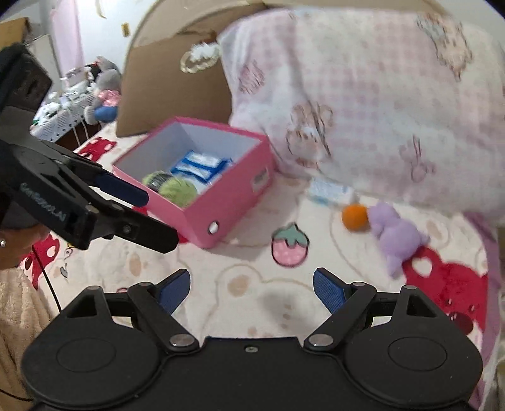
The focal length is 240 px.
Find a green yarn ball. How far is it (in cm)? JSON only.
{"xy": [179, 192], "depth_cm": 41.4}
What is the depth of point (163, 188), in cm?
40.4
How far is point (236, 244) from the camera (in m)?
0.387
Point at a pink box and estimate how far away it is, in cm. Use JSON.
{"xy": [211, 216], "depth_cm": 35.7}
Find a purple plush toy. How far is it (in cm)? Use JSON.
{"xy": [400, 239], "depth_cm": 29.3}
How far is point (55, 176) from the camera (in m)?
0.090
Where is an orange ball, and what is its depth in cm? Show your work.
Location: (355, 218)
Endpoints: (353, 203), (355, 231)
Span in the image = √((355 − 353)² + (231 − 203)²) = 28 px
Physical span ≈ 4.4 cm
Depth = focal length × physical span / span in the image = 240 × 4.4 / 28 = 37.7 cm
